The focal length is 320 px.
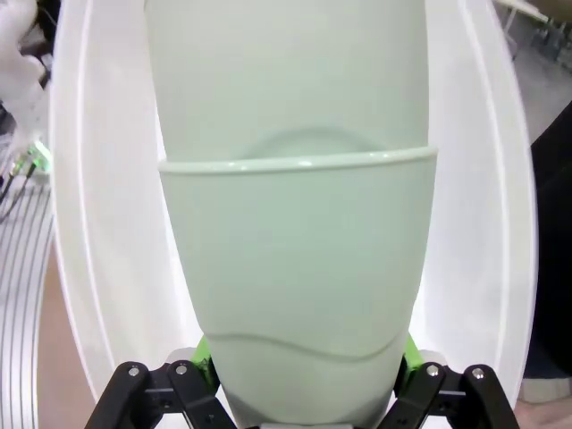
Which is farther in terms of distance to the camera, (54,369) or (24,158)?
(24,158)

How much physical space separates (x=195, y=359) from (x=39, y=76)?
66.1cm

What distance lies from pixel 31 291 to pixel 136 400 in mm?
590

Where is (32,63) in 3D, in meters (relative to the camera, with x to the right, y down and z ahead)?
(-0.486, -0.307, 0.422)

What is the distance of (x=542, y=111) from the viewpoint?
6.872 ft

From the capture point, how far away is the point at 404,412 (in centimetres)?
7.9

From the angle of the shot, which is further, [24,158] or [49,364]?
[24,158]

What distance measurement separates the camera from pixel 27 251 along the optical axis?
50.6 cm

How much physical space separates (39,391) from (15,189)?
0.530m

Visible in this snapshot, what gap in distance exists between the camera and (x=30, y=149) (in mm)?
531

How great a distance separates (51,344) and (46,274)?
0.319 feet

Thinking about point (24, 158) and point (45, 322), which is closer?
point (45, 322)

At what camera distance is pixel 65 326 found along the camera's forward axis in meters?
0.317

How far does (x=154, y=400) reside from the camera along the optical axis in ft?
0.292

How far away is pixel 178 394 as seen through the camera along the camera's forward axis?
0.086 meters

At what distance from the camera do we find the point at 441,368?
0.307 feet

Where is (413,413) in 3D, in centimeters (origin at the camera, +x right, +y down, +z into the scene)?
(3.7, 5.5, 7.8)

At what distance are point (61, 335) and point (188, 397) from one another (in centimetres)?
34.4

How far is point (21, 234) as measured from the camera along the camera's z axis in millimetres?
522

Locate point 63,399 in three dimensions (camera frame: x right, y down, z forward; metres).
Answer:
(-0.262, 0.206, 0.273)

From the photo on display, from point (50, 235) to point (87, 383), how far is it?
38.1cm
